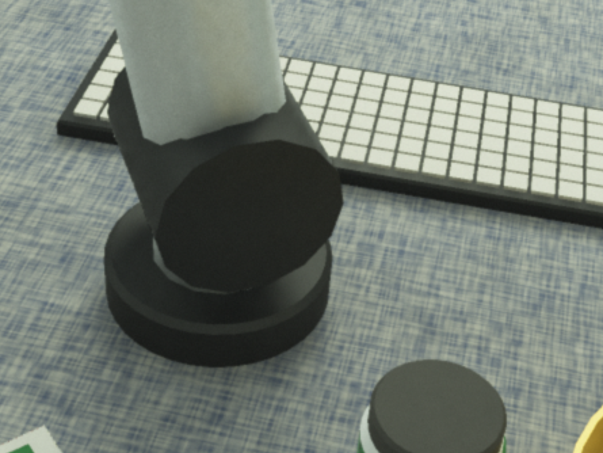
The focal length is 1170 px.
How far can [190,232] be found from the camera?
24.06 inches

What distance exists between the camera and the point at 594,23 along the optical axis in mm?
1001

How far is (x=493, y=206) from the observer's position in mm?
797

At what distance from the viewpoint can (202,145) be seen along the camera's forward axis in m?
0.59

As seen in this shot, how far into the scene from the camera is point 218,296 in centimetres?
67.3

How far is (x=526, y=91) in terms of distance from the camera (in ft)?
3.00

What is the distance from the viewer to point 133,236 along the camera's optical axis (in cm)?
70.7

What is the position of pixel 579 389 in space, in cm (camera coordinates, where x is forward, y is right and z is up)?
(68.1, 16.3, -9.6)

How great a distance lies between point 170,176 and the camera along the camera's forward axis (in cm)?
59.6

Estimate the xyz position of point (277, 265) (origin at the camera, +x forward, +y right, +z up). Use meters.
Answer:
(0.649, -0.013, -0.021)

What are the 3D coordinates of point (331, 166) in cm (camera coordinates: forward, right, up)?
(61.5, 1.6, 3.2)

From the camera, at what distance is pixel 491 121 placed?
0.85 m
